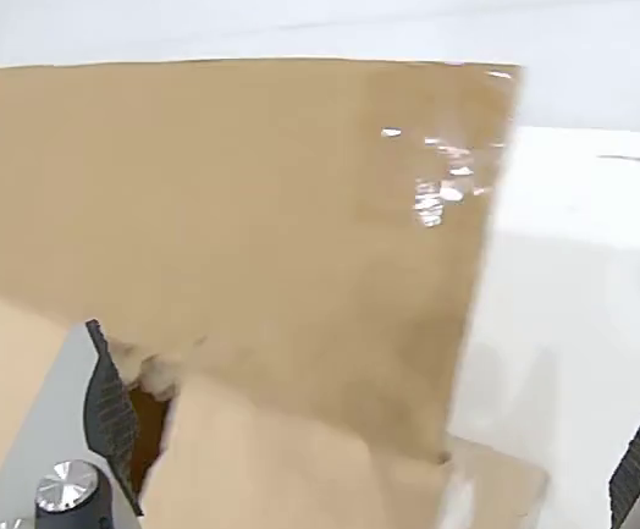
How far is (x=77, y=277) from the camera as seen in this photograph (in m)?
0.286

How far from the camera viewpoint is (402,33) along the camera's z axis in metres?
1.325

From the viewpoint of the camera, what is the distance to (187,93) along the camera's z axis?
26.7 centimetres

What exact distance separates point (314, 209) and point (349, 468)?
0.300 feet

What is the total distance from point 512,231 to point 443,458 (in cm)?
21.2

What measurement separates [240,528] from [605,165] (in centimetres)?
27.4

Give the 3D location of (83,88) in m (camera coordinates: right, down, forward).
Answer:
(-0.121, -0.088, 0.314)

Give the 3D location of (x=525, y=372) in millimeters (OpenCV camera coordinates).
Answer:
(110, 61, 313)

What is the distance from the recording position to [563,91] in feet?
3.460

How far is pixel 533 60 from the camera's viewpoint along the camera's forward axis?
3.652ft

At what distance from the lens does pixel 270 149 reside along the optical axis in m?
0.233

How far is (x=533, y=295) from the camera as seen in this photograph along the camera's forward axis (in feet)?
1.067

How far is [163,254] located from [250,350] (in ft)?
0.232

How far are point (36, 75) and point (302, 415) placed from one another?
0.260 metres

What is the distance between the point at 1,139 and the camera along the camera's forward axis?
351 mm

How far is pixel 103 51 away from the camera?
80.06 inches

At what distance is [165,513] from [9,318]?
0.149 meters

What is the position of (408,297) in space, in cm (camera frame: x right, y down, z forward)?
(2.5, 1.1, 18.4)
